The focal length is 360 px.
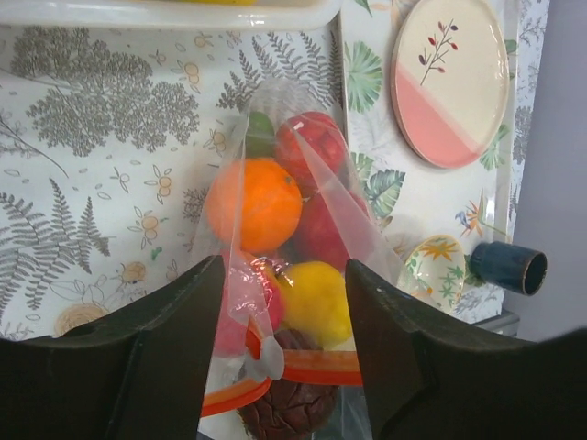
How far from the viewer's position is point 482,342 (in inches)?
2.56

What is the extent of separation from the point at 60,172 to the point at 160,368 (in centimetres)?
24.2

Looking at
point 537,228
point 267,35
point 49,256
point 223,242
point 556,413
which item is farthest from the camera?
point 537,228

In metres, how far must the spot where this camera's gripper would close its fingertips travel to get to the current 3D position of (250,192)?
0.119

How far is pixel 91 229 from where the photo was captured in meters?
0.280

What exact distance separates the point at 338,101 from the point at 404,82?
8.3 cm

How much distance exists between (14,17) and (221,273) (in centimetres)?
14.5

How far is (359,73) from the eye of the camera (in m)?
0.376

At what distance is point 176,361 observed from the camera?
3.52 inches

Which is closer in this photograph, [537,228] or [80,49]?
[80,49]

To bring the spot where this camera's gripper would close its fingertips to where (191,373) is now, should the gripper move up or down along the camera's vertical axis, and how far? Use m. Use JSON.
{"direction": "down", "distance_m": 0.025}

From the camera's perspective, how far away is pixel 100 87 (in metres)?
0.266

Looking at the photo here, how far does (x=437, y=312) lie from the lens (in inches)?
3.54

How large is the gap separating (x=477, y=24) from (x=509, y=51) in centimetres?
8.2

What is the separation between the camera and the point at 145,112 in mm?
285

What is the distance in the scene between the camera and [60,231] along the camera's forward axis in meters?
0.270

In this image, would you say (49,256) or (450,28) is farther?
(450,28)

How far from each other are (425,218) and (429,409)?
432mm

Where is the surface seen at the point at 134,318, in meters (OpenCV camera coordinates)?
(-0.035, 0.022, 0.083)

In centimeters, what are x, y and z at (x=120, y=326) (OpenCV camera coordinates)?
(-3.6, 2.2, 7.7)

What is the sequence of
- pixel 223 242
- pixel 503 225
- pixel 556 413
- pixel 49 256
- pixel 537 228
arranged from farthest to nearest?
1. pixel 537 228
2. pixel 503 225
3. pixel 49 256
4. pixel 223 242
5. pixel 556 413

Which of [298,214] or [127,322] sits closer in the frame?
[127,322]

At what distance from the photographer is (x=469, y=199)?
20.02 inches

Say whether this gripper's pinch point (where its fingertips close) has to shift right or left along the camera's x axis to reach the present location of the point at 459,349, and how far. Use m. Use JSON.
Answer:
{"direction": "right", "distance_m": 0.027}

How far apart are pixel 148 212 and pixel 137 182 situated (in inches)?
1.01

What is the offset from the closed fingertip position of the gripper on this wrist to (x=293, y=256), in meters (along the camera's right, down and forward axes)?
(0.007, 0.008, 0.137)

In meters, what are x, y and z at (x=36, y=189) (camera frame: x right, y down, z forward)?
(-0.181, -0.025, 0.258)
